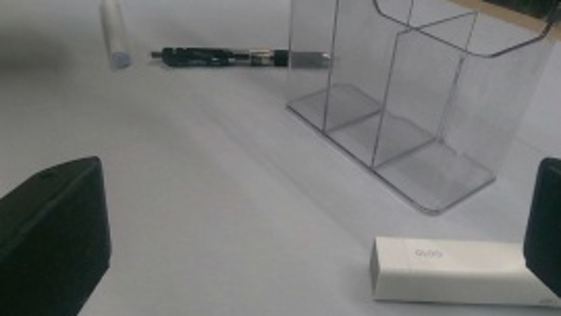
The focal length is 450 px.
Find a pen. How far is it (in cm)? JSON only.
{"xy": [181, 57], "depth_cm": 34.2}
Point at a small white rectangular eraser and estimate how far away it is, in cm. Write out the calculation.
Position in the image: (437, 271)
Edge pixels: (466, 301), (469, 241)
Size in the image = sqrt((469 - 466)**2 + (301 - 241)**2) = 60 px
Actual size ~ 2.4 cm
Depth = focal length * actual size / size in the image = 450 * 2.4 / 60 = 18.0 cm
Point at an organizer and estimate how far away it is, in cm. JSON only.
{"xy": [441, 55], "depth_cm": 18.4}
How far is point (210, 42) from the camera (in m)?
0.382
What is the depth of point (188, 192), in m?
0.234
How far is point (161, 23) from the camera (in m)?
0.412
